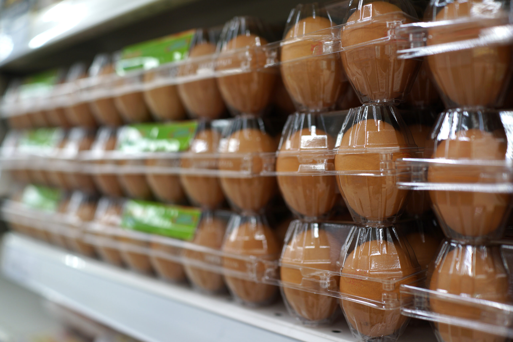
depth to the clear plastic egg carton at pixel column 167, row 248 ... 518 millimetres
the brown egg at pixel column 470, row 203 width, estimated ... 51 millimetres
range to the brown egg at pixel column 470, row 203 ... 338 millimetres
